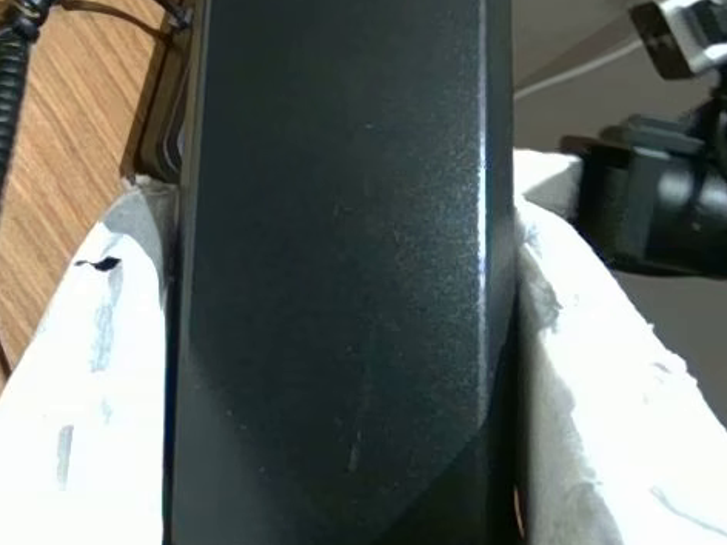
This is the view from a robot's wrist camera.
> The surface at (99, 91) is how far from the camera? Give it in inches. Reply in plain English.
Around 15.5 inches.
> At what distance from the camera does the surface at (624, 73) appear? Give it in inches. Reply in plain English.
The surface at (624, 73) sits about 38.1 inches away.
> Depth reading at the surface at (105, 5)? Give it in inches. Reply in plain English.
Somewhere near 16.1 inches.
